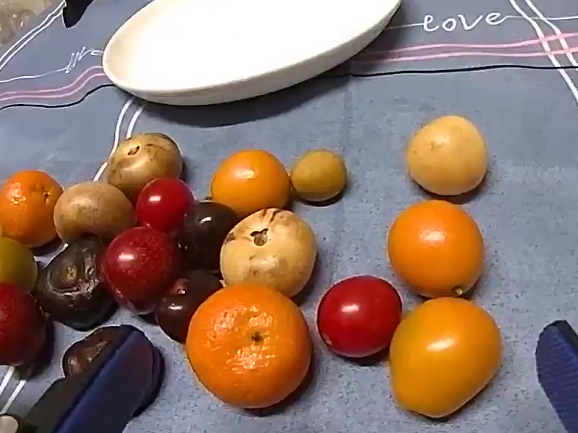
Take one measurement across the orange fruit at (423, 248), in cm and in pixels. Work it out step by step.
True size ≈ 3.6 cm
Opposite edges: (388, 252), (483, 244)
Apparent size = sqrt((483 - 388)^2 + (252 - 244)^2) = 95 px
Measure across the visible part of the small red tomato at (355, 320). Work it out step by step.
True size ≈ 3.1 cm
Opposite edges: (339, 355), (376, 278)
Apparent size = sqrt((376 - 339)^2 + (355 - 278)^2) = 85 px
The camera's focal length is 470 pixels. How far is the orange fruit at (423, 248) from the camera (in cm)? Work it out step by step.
Distance = focal length * true size / apparent size = 470 * 3.6 / 95 = 17.8 cm
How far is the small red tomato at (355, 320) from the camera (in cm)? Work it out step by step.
Distance = focal length * true size / apparent size = 470 * 3.1 / 85 = 17.1 cm
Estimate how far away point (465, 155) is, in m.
0.204
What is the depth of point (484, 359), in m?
0.135
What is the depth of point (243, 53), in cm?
35.0
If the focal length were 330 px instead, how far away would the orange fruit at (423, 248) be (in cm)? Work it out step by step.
Distance = focal length * true size / apparent size = 330 * 3.6 / 95 = 12.5 cm
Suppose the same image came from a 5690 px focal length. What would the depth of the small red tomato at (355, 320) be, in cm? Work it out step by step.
Distance = focal length * true size / apparent size = 5690 * 3.1 / 85 = 207.5 cm
